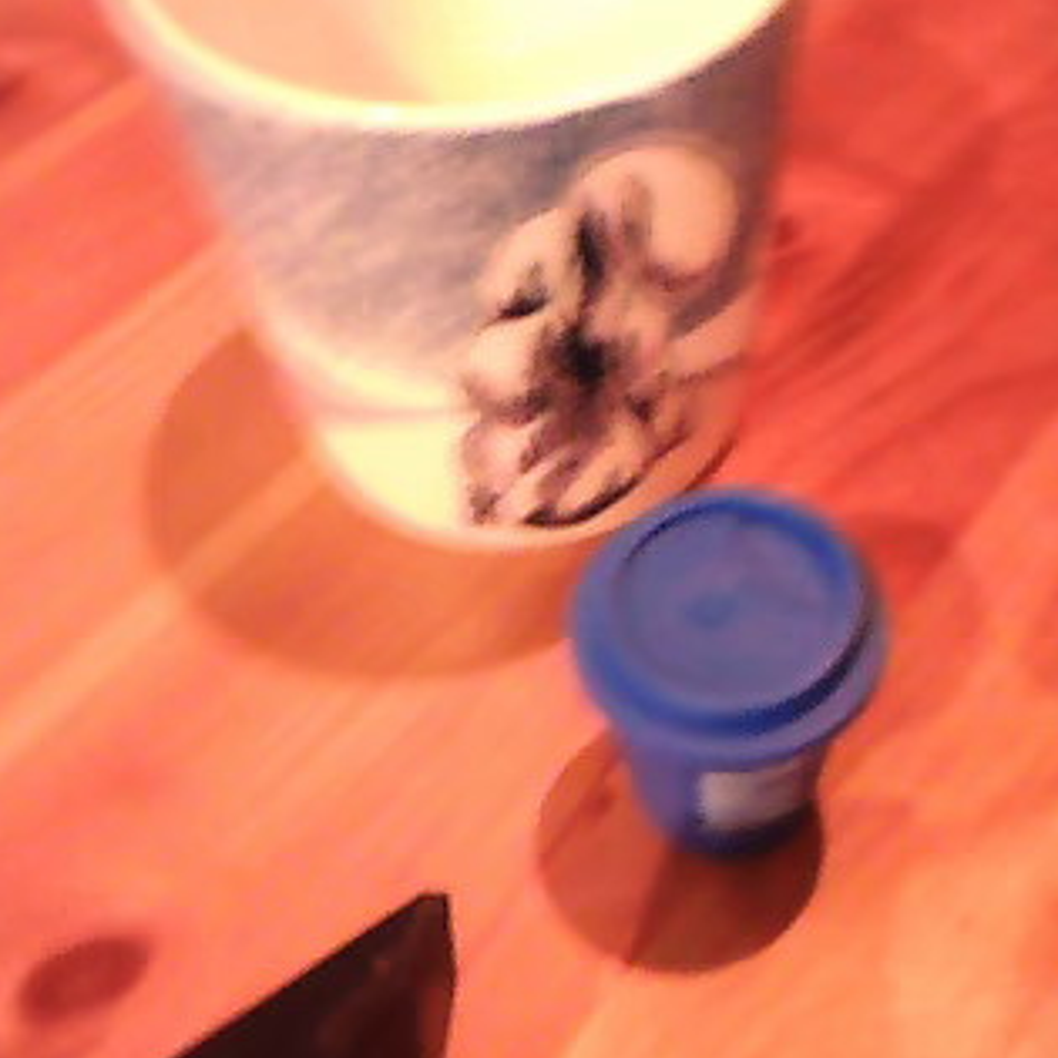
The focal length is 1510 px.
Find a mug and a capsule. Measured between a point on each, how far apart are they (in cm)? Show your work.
Mug: at (465, 152), depth: about 16.1 cm
Capsule: at (733, 659), depth: about 16.7 cm
Difference in the image plane: about 6.1 cm
Depth difference = 16.7 - 16.1 = 0.6 cm
Distance = sqrt(difference in the image plane^2 + depth difference^2) = sqrt(6.1^2 + 0.6^2) = 6.1 cm
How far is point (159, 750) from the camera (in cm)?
20.7
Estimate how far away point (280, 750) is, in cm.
20.7
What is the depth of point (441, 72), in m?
0.236
